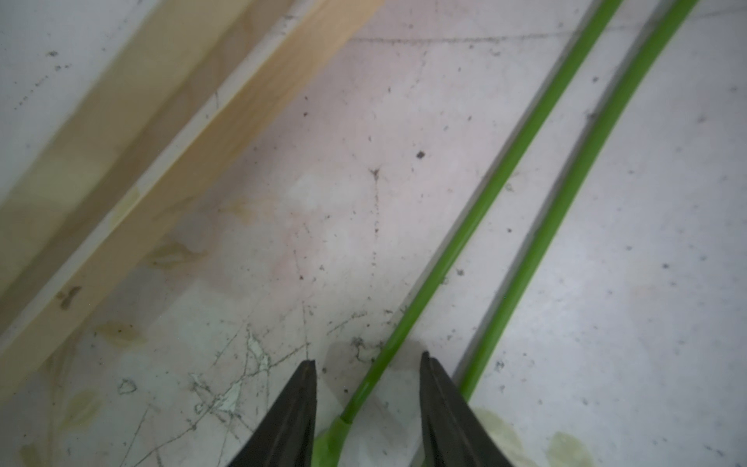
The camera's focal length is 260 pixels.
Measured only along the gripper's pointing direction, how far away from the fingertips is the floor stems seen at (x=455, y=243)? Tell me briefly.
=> 1.7 centimeters more.
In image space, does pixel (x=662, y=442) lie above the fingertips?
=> No.
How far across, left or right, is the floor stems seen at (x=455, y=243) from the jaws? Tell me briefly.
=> Best guess: 3.0 centimeters right.
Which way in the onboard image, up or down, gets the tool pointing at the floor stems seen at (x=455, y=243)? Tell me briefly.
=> Up, in the camera frame.
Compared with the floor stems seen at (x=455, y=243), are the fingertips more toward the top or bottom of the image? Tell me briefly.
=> The fingertips are nearer the bottom of the image than the floor stems seen at (x=455, y=243).
